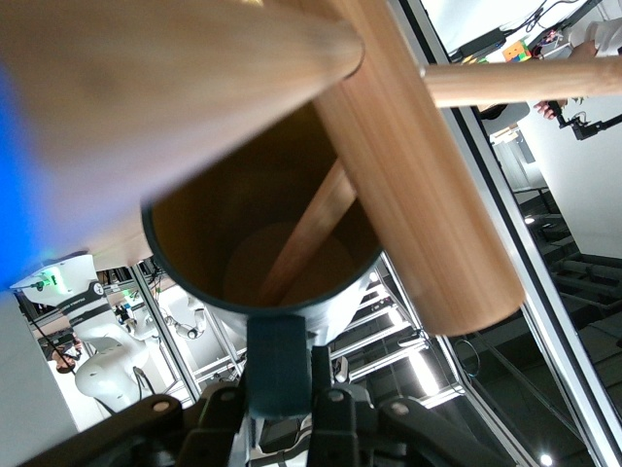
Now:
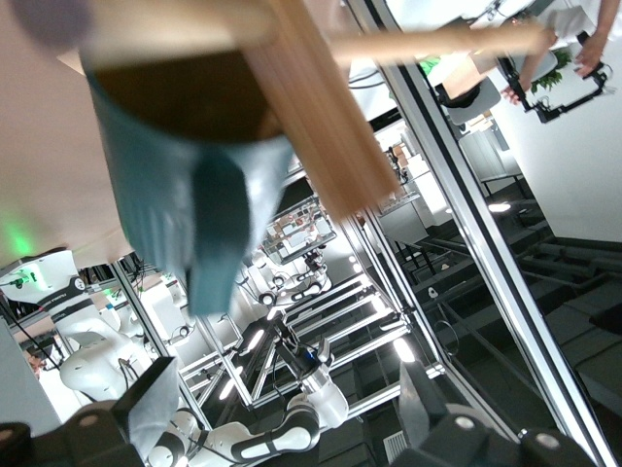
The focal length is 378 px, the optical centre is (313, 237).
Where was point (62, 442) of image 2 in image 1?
on the gripper
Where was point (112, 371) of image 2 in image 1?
[126, 379]
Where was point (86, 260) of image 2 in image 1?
[106, 262]
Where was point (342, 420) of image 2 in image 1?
hidden
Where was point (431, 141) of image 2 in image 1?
[472, 163]
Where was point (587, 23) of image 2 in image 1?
out of view
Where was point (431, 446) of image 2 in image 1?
on the gripper
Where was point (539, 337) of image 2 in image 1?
[584, 379]
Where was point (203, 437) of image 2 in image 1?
hidden
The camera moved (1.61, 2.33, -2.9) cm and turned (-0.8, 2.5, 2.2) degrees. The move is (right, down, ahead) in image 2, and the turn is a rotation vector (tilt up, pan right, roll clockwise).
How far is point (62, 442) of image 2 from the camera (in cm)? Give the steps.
Match in image 1: it moves with the camera, so can't triangulate
Depth: about 9.9 cm
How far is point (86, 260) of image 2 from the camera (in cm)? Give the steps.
Match in image 1: (106, 262)
Lens distortion: small
Corrected for the turn = (106, 262) rotated by (0.8, -2.5, -2.2) degrees = (85, 266)
Disparity in y = 266 - 260 = 6 px, too small to triangulate
Depth: about 142.0 cm
